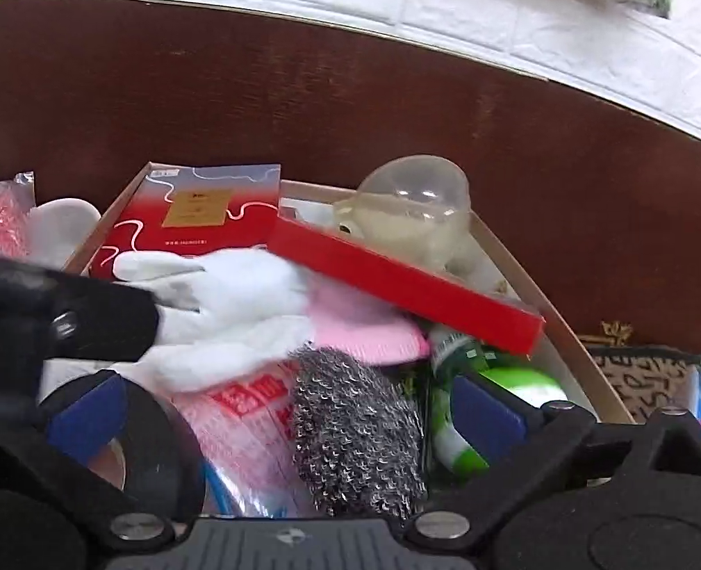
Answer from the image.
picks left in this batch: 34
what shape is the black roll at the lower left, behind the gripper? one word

Round

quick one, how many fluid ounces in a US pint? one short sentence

A US pint is 16 US fluid ounces.

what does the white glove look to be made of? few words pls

White fabric, probably knitted

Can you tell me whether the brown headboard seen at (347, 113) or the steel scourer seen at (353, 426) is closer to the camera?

the steel scourer

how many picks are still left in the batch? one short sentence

There are 34 picks left in the batch.

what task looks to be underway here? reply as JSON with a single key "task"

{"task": "picking an item out of a box of mixed household goods"}

